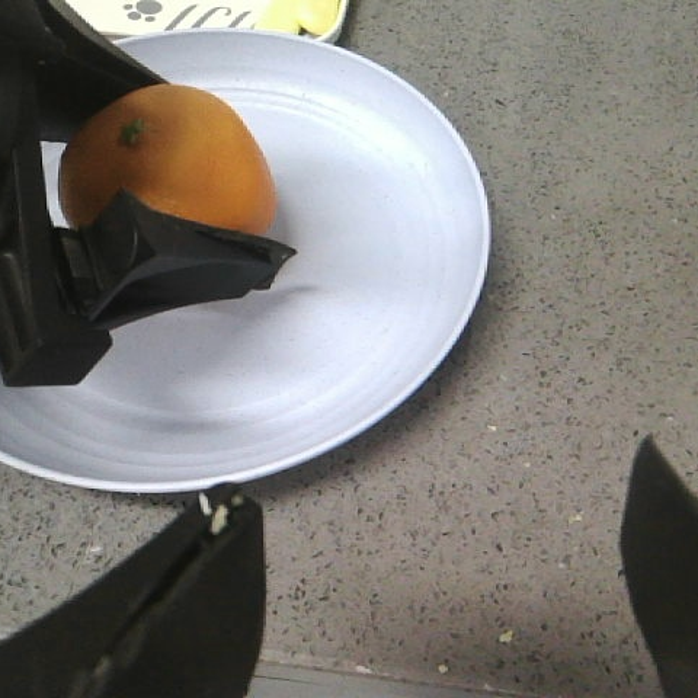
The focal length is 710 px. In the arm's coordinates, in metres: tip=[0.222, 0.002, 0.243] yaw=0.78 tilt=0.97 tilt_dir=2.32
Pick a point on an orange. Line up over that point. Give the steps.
Orange: pixel (182, 146)
Where the gripper would land: (423, 676)
Offset right in the picture ≈ -0.084 m
Offset up in the picture ≈ 0.152 m
Picture right, in the arm's axes = (cos(yaw), sin(yaw)) = (cos(0.78), sin(0.78)) = (0.711, 0.703)
Picture up, in the arm's axes = (-sin(yaw), cos(yaw)) = (-0.703, 0.711)
Move = offset right × picture right + offset up × picture up = -0.084 × (0.711, 0.703) + 0.152 × (-0.703, 0.711) = (-0.167, 0.049) m
New position = tip + move = (0.222, 0.002) + (-0.167, 0.049) = (0.055, 0.051) m
Length of the move = √((-0.167)² + 0.049²) = 0.174 m
Already lined up (within 0.02 m)? 0.174 ≥ 0.02, so no
